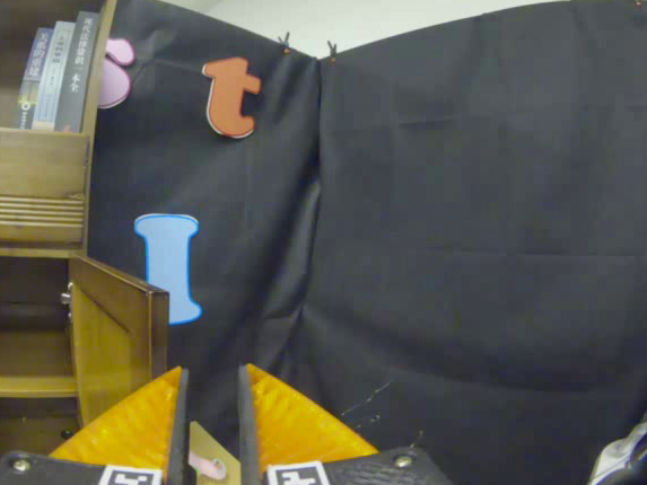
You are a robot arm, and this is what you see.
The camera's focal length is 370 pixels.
Query: how far past the spot at (x=143, y=54) is the spot at (x=297, y=35), depth-wise
Result: About 55.3 cm.
Query: how far past the spot at (x=436, y=167) is the spot at (x=255, y=213), depth-wise
Result: About 12.7 cm.
Query: how far past the spot at (x=7, y=135) is the spot at (x=383, y=77), depth-wise
Result: About 69.7 cm.
Query: Estimate depth: the spot at (x=232, y=399).
Result: Around 96.0 cm.
Query: Compute the norm of the vector from the spot at (x=297, y=35) to the spot at (x=7, y=135).
Result: approx 137.7 cm
Query: How long would a straight line from the spot at (x=255, y=213) to the spot at (x=143, y=54) be?
Result: My estimate is 59.5 cm.
